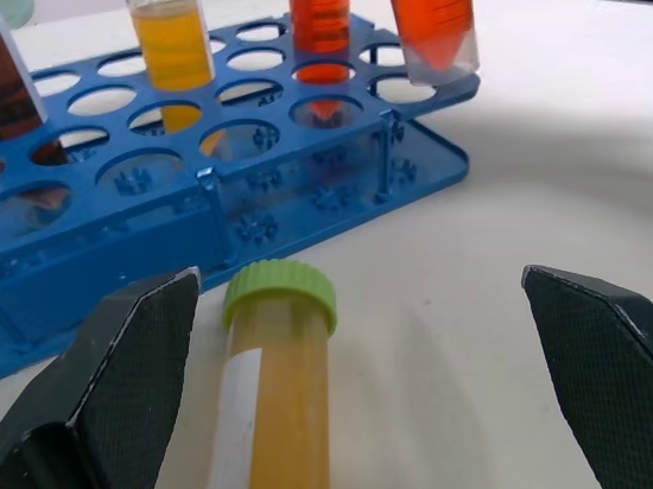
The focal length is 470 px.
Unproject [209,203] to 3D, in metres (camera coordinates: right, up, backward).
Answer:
(-0.039, 0.014, -0.159)

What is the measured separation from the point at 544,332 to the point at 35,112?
0.636 ft

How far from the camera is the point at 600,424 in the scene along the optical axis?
0.250ft

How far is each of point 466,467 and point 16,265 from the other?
143 millimetres

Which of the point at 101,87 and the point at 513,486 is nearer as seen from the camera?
the point at 513,486

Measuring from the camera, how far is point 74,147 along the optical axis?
0.195 metres

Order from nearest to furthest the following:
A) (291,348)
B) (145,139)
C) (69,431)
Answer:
1. (69,431)
2. (291,348)
3. (145,139)

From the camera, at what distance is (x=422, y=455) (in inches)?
5.15

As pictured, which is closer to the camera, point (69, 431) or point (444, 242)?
point (69, 431)

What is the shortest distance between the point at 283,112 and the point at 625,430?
15.1cm

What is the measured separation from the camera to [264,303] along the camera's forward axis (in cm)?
13.3

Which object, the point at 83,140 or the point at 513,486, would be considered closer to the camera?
the point at 513,486

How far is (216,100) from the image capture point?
0.197 m

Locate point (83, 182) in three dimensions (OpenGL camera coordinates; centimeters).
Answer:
(-8.0, 2.1, -15.3)

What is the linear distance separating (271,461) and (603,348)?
7.0 cm

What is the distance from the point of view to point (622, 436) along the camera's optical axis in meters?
0.071

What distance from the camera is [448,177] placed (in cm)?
21.4

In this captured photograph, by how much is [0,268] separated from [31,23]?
1.244ft

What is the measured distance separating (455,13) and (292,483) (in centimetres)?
15.4

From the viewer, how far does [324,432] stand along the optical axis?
0.370 feet

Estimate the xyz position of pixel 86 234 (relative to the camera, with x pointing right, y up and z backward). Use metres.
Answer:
(-0.072, 0.003, -0.139)

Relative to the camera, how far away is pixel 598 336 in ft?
0.250

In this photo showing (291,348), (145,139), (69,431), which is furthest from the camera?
(145,139)
